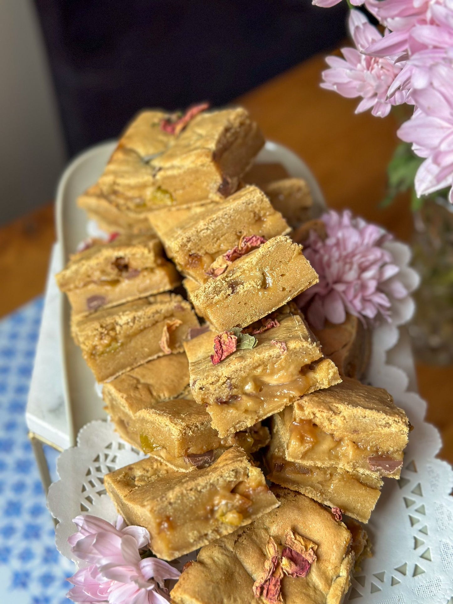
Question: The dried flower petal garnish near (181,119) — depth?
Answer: Approximately 496 mm.

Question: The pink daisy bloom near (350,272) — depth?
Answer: Approximately 445 mm.

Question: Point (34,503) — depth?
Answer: Approximately 527 mm.

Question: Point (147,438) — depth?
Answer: Approximately 406 mm.

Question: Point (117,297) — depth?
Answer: Approximately 446 mm.

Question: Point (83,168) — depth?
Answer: Approximately 553 mm.

